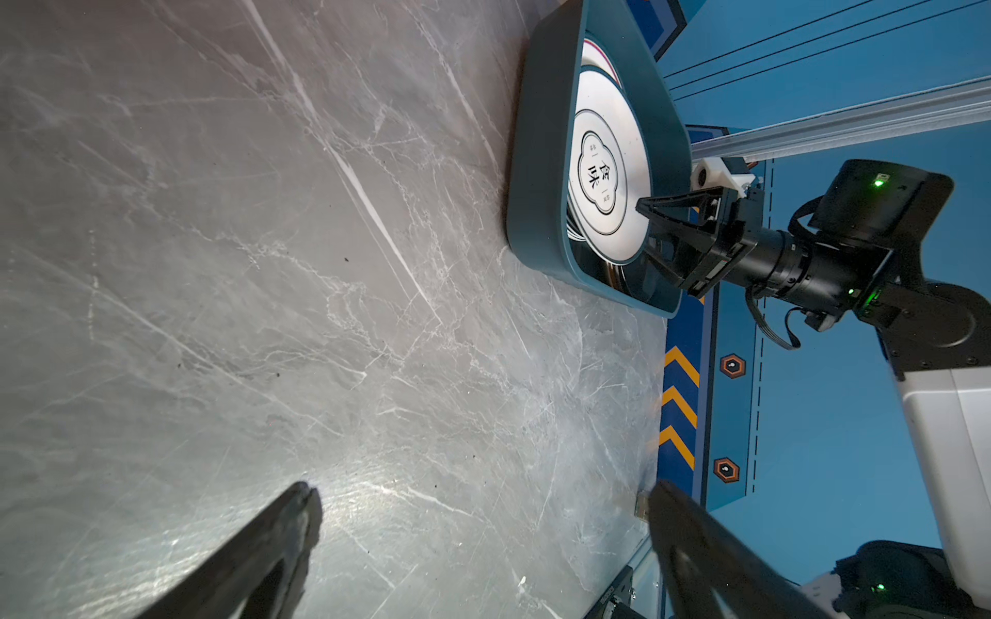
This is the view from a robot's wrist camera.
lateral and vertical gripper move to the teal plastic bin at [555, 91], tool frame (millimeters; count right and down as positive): [+61, -105]
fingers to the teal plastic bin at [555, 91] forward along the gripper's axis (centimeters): 25
